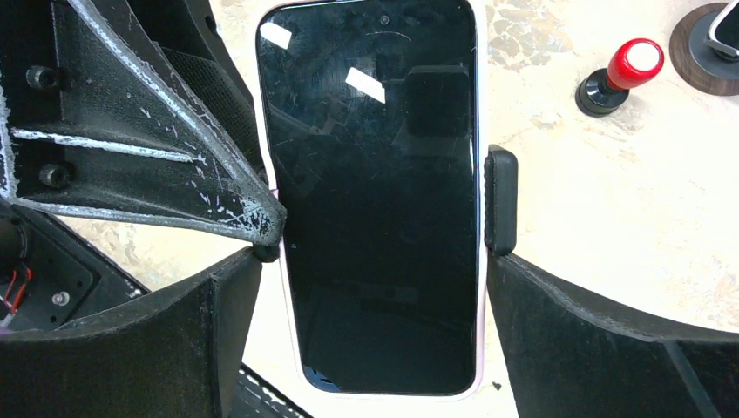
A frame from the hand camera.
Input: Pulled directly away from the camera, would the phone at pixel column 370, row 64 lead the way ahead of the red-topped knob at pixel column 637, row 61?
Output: no
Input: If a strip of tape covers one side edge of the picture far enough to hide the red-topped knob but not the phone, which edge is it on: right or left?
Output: right
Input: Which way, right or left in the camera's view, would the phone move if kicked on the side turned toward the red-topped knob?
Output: left
